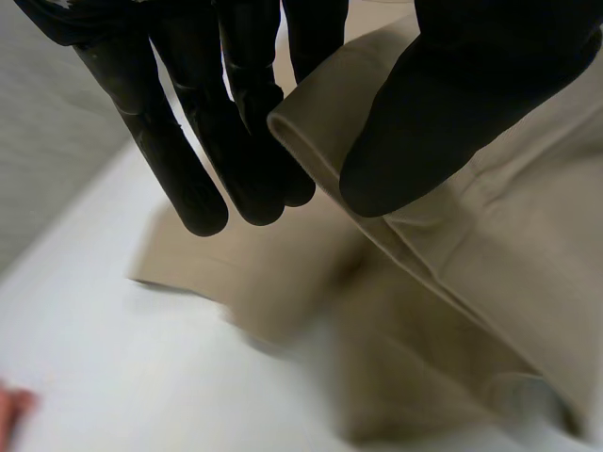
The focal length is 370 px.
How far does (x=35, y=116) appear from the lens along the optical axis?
2.001 ft

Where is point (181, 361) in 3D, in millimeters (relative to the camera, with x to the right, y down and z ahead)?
(-94, 102, 284)

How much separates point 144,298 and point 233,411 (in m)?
0.17

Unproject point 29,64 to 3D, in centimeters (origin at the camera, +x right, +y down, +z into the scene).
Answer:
(-44.0, -26.6, 59.2)

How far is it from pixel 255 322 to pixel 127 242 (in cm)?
25.3

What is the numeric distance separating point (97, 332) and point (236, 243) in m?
0.17

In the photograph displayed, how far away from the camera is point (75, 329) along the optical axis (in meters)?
0.39

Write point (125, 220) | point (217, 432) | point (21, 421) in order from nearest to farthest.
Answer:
point (217, 432) < point (21, 421) < point (125, 220)

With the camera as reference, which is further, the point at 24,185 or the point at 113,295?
the point at 24,185

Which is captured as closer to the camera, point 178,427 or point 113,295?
point 178,427

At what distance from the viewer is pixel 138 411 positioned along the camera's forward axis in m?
0.27

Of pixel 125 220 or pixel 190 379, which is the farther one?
pixel 125 220

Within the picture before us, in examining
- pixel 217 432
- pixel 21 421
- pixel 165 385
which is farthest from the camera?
pixel 21 421

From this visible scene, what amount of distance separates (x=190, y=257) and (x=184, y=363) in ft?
0.36

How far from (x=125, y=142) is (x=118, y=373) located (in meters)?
0.53

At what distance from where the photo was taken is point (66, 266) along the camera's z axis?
0.51 metres

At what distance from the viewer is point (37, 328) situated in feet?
1.44

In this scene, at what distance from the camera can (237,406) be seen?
23.9cm

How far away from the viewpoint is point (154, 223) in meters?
0.44

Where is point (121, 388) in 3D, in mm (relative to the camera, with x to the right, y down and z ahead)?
(-147, 129, 298)

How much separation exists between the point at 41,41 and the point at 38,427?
586 mm

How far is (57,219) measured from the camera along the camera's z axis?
662 millimetres

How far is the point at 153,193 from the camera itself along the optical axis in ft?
1.64
